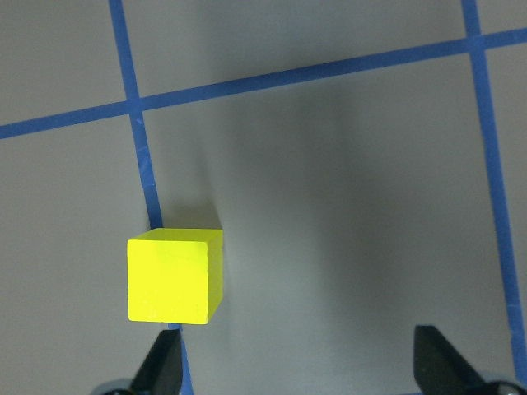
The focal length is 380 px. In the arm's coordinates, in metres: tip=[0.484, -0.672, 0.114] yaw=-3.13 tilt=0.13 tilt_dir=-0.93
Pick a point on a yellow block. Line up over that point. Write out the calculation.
Yellow block: at (174, 276)
Going straight down, the gripper lands at: (296, 277)
Gap right in the picture: about -0.072 m
Gap up in the picture: about 0.012 m
Picture right, in the arm's axes = (cos(yaw), sin(yaw)) = (cos(-3.13), sin(-3.13)) = (-1.000, -0.012)
Picture up, in the arm's axes = (-sin(yaw), cos(yaw)) = (0.012, -1.000)
Move = gap right * picture right + gap up * picture up = -0.072 * (-1.000, -0.012) + 0.012 * (0.012, -1.000) = (0.072, -0.011) m
New position = tip + move = (0.484, -0.672) + (0.072, -0.011) = (0.556, -0.683) m
Length of the move = sqrt(0.072^2 + (-0.011)^2) = 0.073 m
Lined up already (within 0.02 m)? 0.073 >= 0.02, so no
